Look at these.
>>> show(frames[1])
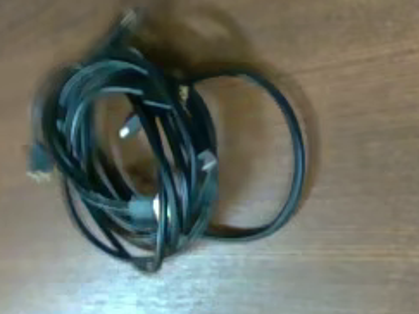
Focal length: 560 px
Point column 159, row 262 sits 362 mm from the camera.
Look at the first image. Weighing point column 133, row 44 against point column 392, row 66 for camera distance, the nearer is point column 392, row 66.
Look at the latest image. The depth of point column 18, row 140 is 457 mm.
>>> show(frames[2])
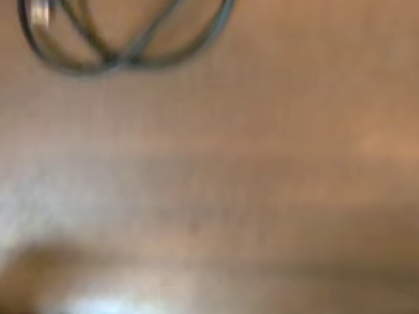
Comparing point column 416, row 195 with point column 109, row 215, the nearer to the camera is point column 416, row 195.
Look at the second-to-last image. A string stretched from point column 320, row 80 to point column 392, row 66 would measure 40 mm.
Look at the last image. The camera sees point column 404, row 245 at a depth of 329 mm.
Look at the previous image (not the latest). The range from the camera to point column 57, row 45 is 412 mm.
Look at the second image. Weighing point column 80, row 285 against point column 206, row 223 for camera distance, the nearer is point column 206, row 223.
